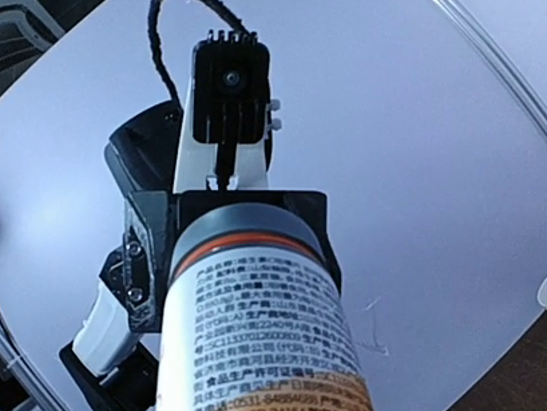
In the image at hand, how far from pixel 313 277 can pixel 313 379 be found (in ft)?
0.114

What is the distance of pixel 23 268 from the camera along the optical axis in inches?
27.68

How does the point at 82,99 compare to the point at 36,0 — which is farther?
the point at 36,0

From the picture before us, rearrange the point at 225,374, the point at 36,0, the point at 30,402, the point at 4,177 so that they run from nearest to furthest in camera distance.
1. the point at 225,374
2. the point at 4,177
3. the point at 30,402
4. the point at 36,0

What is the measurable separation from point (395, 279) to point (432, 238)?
0.309 feet

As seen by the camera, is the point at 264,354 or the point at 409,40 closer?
the point at 264,354

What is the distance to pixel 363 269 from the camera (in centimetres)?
72.5

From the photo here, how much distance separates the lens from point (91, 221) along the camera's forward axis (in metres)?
0.714

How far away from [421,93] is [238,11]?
0.350m

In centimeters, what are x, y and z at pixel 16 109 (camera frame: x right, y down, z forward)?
(-46.4, -18.0, 72.3)

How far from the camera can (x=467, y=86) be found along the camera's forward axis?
2.490 ft

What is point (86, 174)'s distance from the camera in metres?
0.719

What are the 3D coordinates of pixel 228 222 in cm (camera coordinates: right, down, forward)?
(-1.3, 0.5, 13.2)

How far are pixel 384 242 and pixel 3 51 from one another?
226.7cm

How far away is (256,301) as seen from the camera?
0.339 feet

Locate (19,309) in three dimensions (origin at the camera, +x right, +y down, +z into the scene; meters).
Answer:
(-0.447, 0.179, 0.697)

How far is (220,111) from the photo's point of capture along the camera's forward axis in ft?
0.684

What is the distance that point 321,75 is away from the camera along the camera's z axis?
0.746m

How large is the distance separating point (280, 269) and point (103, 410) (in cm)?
47.2

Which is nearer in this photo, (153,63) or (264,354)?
(264,354)

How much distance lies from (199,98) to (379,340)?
0.618m

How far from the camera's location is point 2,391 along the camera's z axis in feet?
2.449

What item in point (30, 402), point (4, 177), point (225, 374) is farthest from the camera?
point (30, 402)
